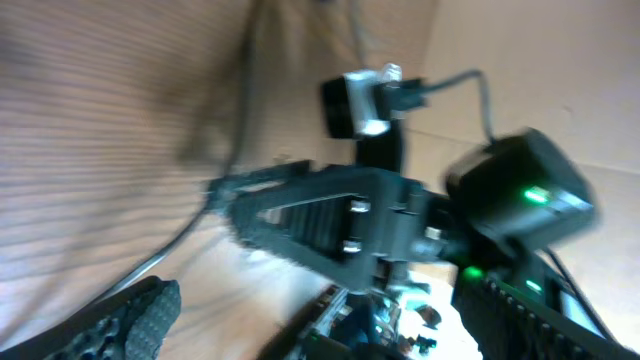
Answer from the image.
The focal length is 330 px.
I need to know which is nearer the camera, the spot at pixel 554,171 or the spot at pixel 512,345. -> spot at pixel 512,345
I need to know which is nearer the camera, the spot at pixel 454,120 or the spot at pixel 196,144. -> spot at pixel 196,144
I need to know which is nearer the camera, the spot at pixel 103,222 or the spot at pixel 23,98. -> spot at pixel 23,98
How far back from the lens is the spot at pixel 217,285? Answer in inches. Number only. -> 11.5
